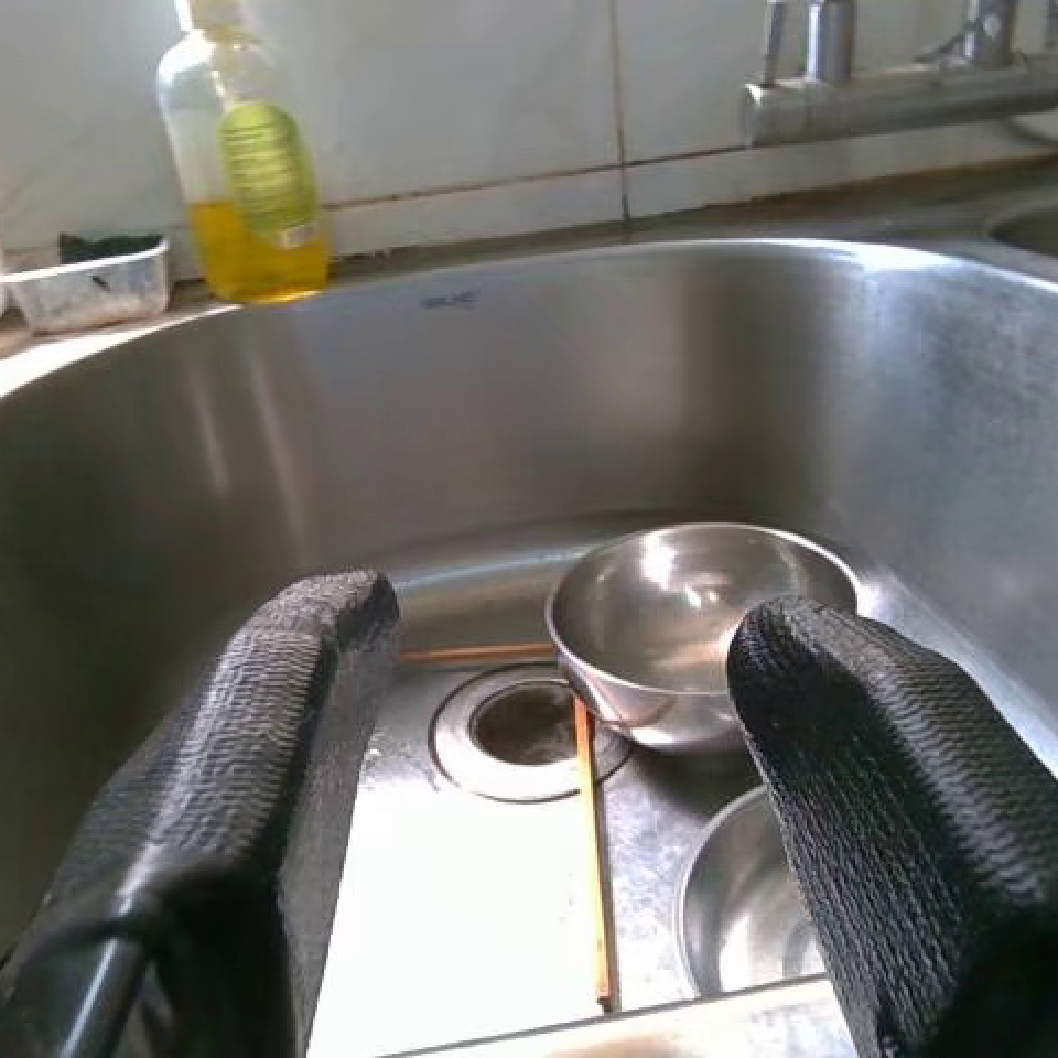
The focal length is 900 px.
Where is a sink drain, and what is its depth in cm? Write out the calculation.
Pixel: (505, 732)
Endpoints: (432, 741), (575, 730)
Apparent size = √((575 − 432)² + (741 − 730)²) = 143 px
Real size ≈ 7.6 cm
Distance from the camera = focal length × real size / apparent size = 900 × 7.6 / 143 = 47.8 cm
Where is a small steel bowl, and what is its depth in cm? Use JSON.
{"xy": [646, 611], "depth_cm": 47.6}
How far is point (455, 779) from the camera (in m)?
0.454
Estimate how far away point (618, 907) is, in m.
0.368
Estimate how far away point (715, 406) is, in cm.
52.3
